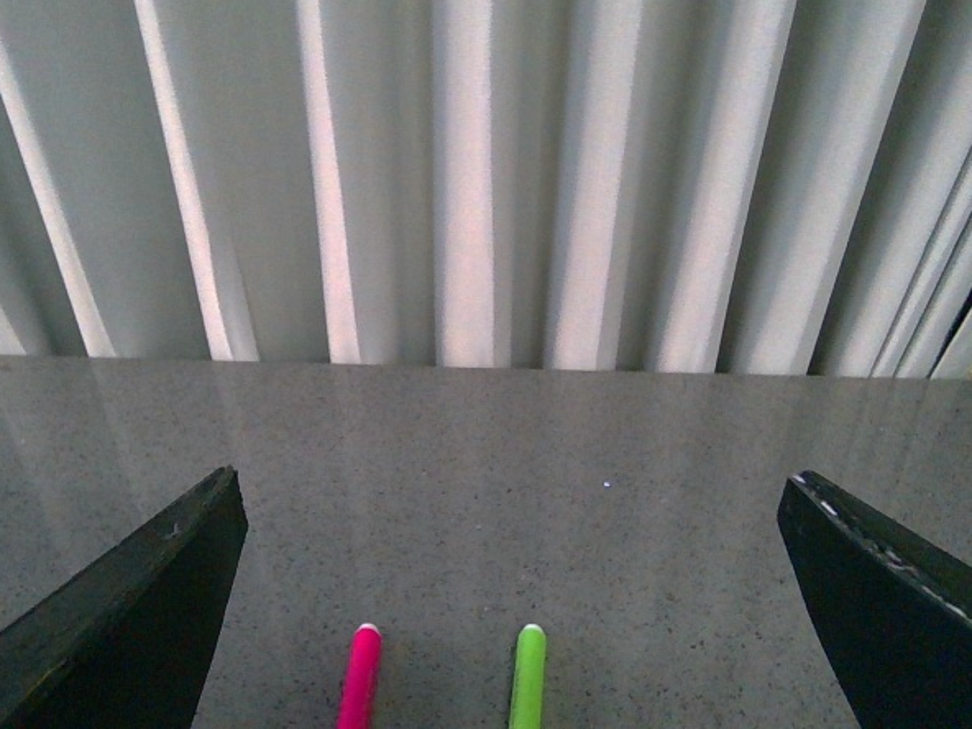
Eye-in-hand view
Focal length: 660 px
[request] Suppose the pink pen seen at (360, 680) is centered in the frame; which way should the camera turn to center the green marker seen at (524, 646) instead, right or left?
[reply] Right
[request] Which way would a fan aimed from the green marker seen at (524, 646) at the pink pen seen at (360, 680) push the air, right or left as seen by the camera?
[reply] Left
